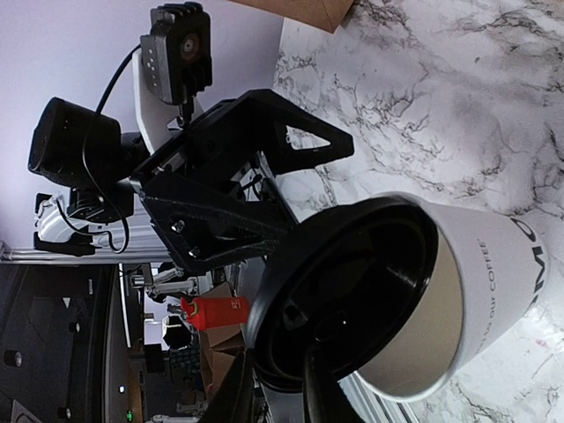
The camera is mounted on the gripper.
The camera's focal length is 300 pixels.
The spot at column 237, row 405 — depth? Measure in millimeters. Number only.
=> 65
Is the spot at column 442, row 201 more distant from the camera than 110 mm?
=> Yes
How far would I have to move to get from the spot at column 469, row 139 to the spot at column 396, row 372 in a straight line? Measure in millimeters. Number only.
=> 162
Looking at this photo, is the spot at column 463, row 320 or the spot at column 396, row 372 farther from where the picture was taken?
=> spot at column 396, row 372
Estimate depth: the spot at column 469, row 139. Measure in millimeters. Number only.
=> 180
